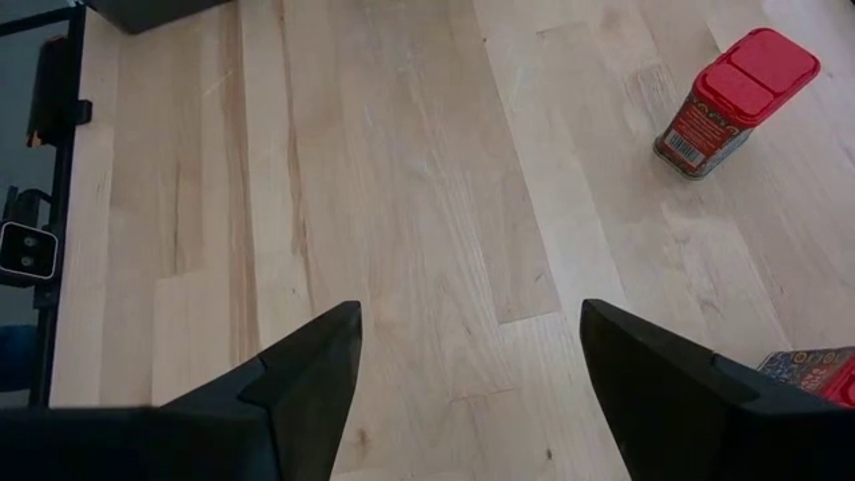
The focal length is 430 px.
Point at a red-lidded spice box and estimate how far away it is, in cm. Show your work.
Location: (758, 74)
Opposite edges: (703, 69), (756, 126)
Span in the image = sqrt((756 - 703)^2 + (126 - 69)^2) = 78 px
Real span ≈ 4.7 cm
Depth = focal length * real span / span in the image = 430 * 4.7 / 78 = 25.9 cm
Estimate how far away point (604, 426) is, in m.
0.289
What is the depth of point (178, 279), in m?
0.368
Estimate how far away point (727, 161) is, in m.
0.332
